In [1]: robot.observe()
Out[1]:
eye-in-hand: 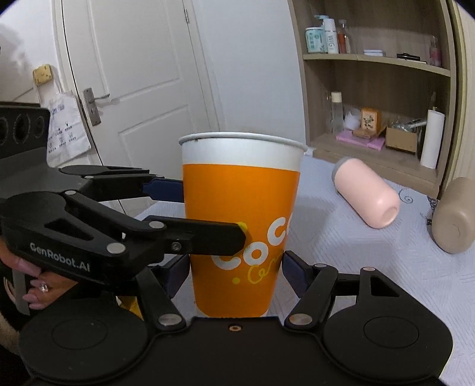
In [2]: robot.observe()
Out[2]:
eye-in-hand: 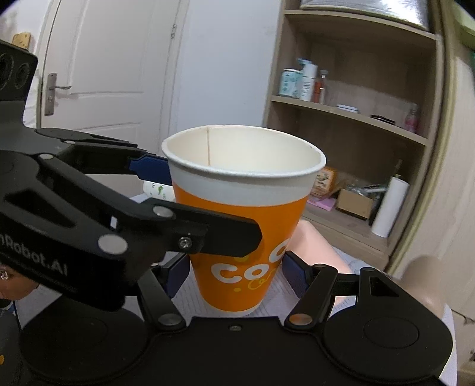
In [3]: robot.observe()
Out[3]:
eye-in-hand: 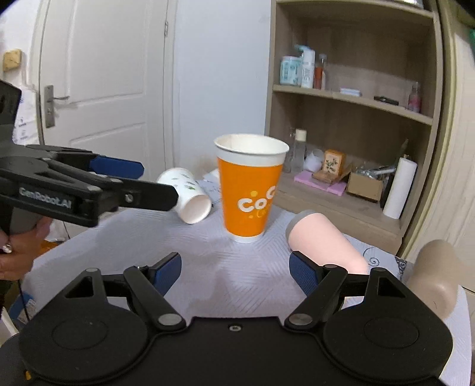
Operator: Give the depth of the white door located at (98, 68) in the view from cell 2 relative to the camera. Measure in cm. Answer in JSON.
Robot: {"value_cm": 79.3}
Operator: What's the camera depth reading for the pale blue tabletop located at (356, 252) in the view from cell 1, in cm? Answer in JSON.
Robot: {"value_cm": 23.4}
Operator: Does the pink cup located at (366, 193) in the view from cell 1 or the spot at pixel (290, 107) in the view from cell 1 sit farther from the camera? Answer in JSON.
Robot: {"value": "spot at pixel (290, 107) in the view from cell 1"}
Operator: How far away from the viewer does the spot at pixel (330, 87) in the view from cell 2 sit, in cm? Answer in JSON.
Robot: {"value_cm": 69.9}
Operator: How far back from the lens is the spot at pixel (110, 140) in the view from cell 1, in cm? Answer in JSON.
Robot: {"value_cm": 99.6}
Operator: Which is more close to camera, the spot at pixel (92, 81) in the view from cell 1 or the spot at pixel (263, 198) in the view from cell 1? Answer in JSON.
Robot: {"value": "spot at pixel (263, 198) in the view from cell 1"}
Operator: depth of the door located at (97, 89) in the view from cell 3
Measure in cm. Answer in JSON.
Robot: {"value_cm": 84.9}
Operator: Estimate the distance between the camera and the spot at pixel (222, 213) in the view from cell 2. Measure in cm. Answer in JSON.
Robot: {"value_cm": 7.9}
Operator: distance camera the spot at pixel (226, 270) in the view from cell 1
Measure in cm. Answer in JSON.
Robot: {"value_cm": 11.1}
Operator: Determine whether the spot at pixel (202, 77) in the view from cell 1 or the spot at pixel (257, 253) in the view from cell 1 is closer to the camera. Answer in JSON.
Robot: {"value": "spot at pixel (257, 253) in the view from cell 1"}
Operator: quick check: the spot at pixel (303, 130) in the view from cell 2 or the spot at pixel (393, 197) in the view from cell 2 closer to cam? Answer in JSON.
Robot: {"value": "spot at pixel (393, 197) in the view from cell 2"}
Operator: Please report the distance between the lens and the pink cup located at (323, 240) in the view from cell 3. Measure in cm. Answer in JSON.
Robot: {"value_cm": 23.1}
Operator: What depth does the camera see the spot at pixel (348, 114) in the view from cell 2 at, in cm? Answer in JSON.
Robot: {"value_cm": 48.3}
